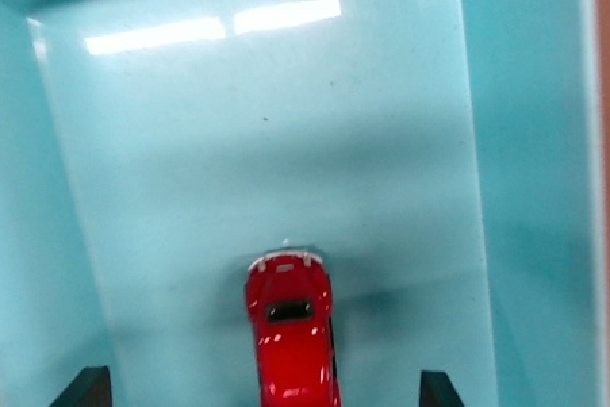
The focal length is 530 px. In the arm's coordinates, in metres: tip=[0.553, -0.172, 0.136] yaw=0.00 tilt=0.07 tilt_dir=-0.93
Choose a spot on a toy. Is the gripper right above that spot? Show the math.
Toy: pixel (288, 290)
Where the gripper would land: (273, 275)
Error right in the picture ≈ 0.007 m
Error up in the picture ≈ -0.005 m
Picture right, in the arm's axes = (cos(yaw), sin(yaw)) = (cos(0.00), sin(0.00)) = (1.000, 0.000)
Picture up, in the arm's axes = (-sin(yaw), cos(yaw)) = (0.000, 1.000)
Move = error right · picture right + error up · picture up = 0.007 · (1.000, 0.000) + (-0.005) · (0.000, 1.000) = (0.007, -0.005) m
Target = tip + move = (0.553, -0.172) + (0.007, -0.005) = (0.560, -0.177) m
Length of the move = √(0.007² + (-0.005)²) = 0.009 m
Lined up (within 0.02 m)? 0.009 < 0.02, so yes
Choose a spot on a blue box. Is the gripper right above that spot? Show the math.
Blue box: pixel (158, 77)
Where the gripper would land: (273, 275)
Error right in the picture ≈ -0.057 m
Error up in the picture ≈ 0.101 m
Picture right, in the arm's axes = (cos(yaw), sin(yaw)) = (cos(0.00), sin(0.00)) = (1.000, 0.000)
Picture up, in the arm's axes = (-sin(yaw), cos(yaw)) = (0.000, 1.000)
Move = error right · picture right + error up · picture up = -0.057 · (1.000, 0.000) + 0.101 · (0.000, 1.000) = (-0.057, 0.101) m
Target = tip + move = (0.553, -0.172) + (-0.057, 0.101) = (0.496, -0.071) m
Length of the move = √((-0.057)² + 0.101²) = 0.116 m
Lined up (within 0.02 m)? 0.116 ≥ 0.02, so no
